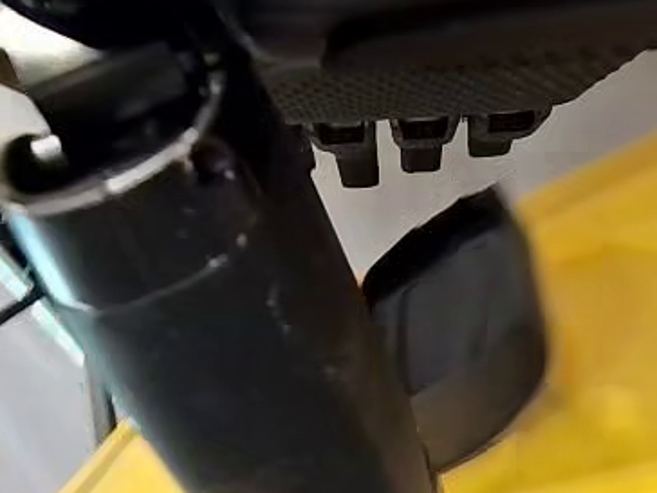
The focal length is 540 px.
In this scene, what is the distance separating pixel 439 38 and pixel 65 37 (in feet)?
0.121

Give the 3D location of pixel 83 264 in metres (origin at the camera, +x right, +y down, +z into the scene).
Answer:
(-0.023, 0.002, 0.053)

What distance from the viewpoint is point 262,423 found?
61 mm

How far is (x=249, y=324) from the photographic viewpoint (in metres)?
0.058

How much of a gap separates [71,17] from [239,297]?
0.030 m

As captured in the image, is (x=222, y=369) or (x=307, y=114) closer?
(x=222, y=369)

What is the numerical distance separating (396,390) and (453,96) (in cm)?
4.3

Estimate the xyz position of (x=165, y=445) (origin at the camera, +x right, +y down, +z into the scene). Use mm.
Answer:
(-20, 24, 65)

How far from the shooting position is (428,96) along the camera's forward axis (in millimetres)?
80

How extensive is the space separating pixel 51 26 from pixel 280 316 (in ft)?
0.115

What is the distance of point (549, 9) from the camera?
56 mm

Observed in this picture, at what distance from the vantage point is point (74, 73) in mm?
56

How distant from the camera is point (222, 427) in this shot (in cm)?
6.1

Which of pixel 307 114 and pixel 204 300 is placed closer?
pixel 204 300

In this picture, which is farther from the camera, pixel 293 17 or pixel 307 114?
pixel 307 114

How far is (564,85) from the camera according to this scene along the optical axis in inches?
3.02

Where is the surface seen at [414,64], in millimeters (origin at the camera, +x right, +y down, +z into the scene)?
(10, -21, 67)

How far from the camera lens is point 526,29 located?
0.198ft

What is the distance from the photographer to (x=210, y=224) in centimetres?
5.5

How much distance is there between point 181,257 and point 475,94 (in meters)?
0.049
